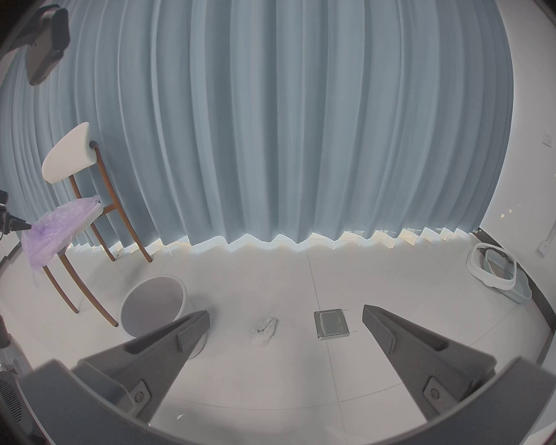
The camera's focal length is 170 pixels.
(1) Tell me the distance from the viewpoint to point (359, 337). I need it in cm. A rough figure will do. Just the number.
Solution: 49
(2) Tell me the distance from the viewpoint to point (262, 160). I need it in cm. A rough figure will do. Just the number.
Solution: 67
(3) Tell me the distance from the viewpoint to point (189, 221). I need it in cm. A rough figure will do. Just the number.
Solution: 84
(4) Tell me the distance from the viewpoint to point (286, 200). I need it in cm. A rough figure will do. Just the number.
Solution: 81
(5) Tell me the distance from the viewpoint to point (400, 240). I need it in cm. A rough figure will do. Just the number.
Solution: 93
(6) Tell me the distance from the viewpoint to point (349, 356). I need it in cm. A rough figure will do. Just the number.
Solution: 43
